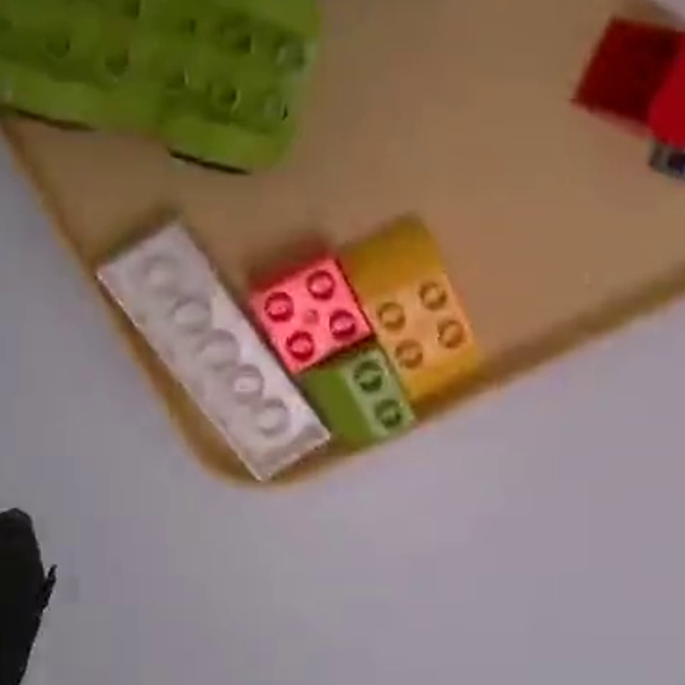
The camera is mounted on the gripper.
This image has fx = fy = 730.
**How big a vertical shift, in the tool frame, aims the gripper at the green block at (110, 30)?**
47 millimetres up.

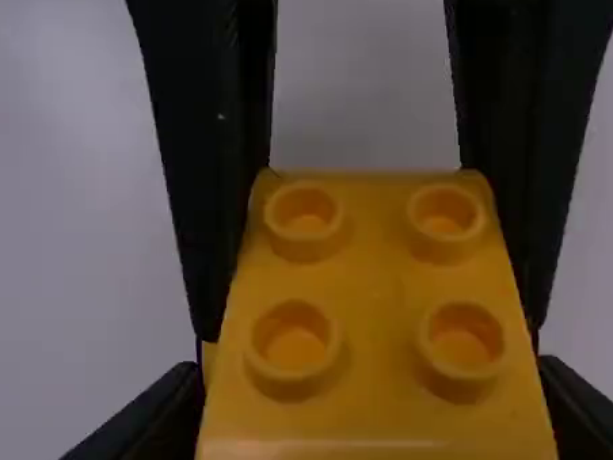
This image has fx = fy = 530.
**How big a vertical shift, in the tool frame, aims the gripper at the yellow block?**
29 millimetres up.

